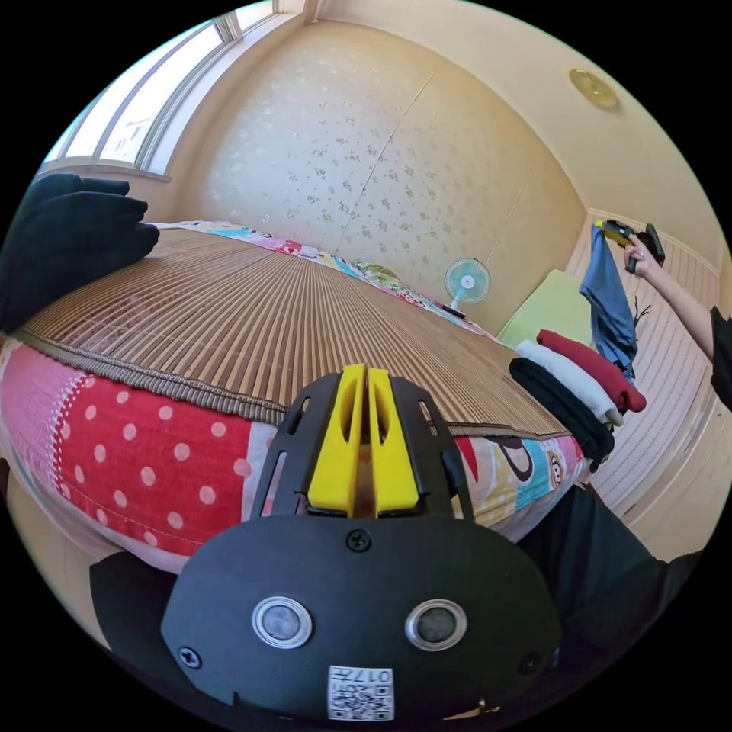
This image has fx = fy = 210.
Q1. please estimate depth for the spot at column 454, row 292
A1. approximately 1.80 m

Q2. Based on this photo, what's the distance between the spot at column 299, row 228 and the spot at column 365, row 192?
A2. approximately 0.61 m

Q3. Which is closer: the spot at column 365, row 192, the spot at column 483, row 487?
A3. the spot at column 483, row 487

